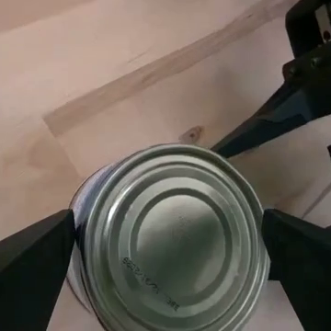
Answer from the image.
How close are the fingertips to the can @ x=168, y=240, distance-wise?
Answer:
0.4 inches
